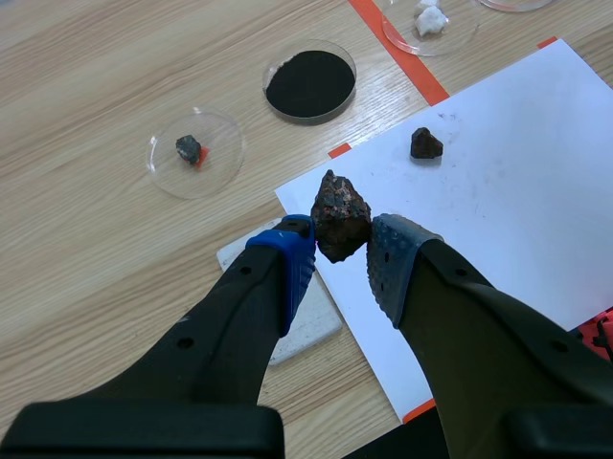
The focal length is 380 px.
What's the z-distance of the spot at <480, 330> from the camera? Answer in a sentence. Relative to the camera, the spot at <480, 330> sits at a depth of 0.084 m.
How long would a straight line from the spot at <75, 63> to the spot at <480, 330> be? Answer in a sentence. The real-world distance between the spot at <75, 63> and the spot at <480, 330> is approximately 0.475 m.
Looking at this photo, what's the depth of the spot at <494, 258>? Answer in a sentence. From where the picture was taken, the spot at <494, 258> is about 0.288 m away.
